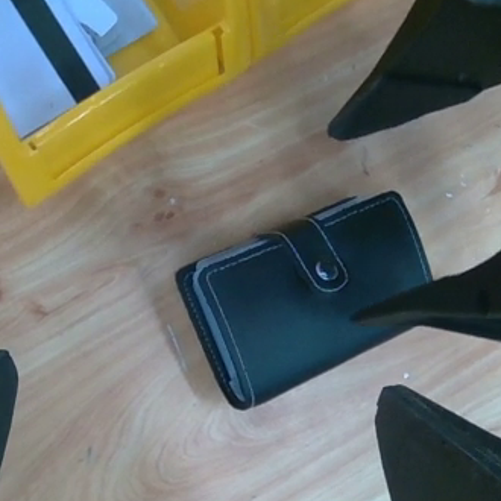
Width-wise, the black card holder seen at (272,293) comes in at 2.5 inches.
The length of the black card holder seen at (272,293) is about 4.4 inches.
The range from the camera to the black card holder seen at (272,293) is 11.0 inches.
